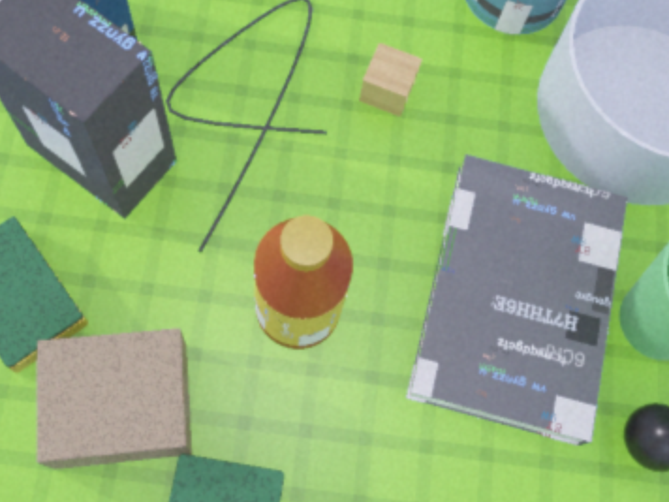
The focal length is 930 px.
Is distance camera to the box seen at <76, 89> smaller than 20 cm? (yes/no)
no

How far away does the point at <463, 170> sit from the point where this was shot? Use cm.
70 cm

How far does the point at <649, 162> lie from the point of view of this shot? Use cm.
66 cm

Compare the depth of the point at <155, 27> and the point at <566, 427>; which is closer to the camera?
the point at <566, 427>

What's the as-the-crow-flies distance from the box seen at <76, 89> to the point at <602, 46>? Use cm.
45 cm

Now find how far the point at <348, 158> is from the point at <463, 170>. Use cm.
9 cm

Guess how far the point at <348, 158> is from the lens. Use cm.
73 cm

